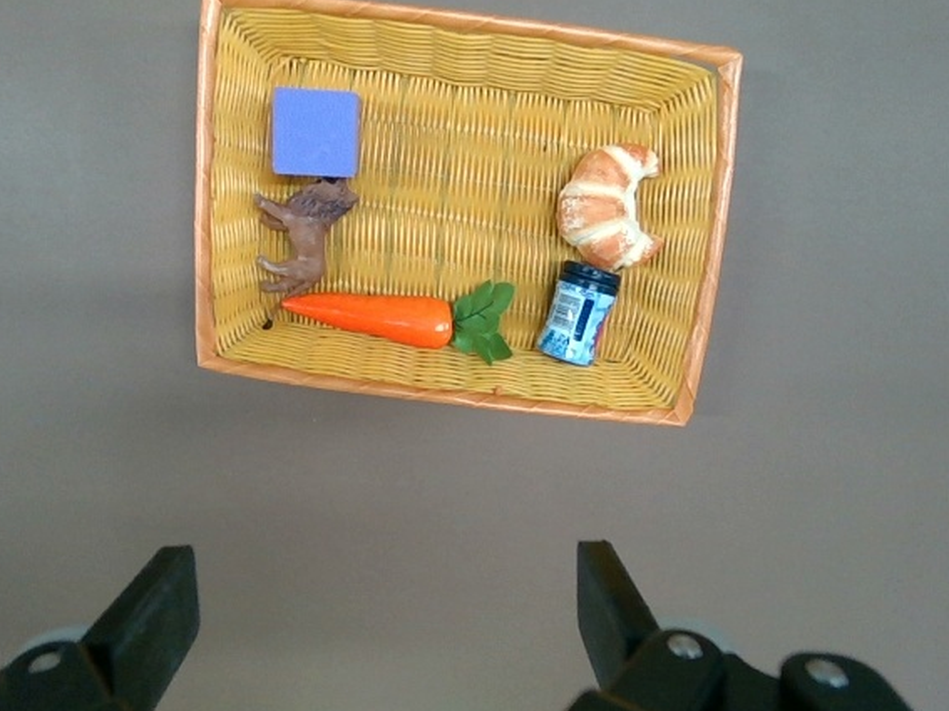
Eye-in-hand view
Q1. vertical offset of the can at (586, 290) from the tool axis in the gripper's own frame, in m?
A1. 0.041 up

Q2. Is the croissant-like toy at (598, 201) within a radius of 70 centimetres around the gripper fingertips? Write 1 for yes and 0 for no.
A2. 1

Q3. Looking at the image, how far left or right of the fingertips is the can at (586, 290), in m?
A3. 0.135 to the right

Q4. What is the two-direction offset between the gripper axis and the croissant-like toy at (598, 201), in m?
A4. 0.141 to the right, 0.109 up

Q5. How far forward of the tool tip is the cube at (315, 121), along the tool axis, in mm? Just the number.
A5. 323

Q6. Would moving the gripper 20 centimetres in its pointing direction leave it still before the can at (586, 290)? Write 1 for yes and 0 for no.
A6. 1

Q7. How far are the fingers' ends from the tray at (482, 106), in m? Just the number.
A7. 0.434

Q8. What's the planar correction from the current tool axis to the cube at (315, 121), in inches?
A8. 2.8 to the left, 6.5 up

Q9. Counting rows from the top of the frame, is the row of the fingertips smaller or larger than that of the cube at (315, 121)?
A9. larger

